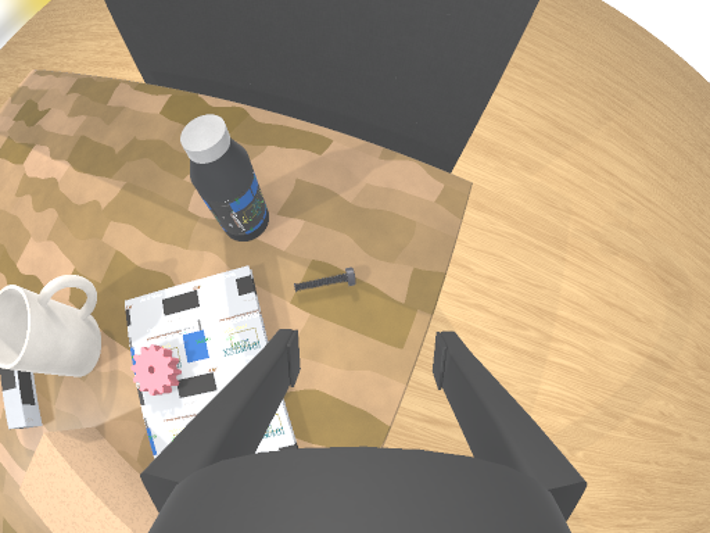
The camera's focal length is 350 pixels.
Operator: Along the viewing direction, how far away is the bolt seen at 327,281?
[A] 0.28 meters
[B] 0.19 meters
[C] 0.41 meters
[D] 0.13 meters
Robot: A
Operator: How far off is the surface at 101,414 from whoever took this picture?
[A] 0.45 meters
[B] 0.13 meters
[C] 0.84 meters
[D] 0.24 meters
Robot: D
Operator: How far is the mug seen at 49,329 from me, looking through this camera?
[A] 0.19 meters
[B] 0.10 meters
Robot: A
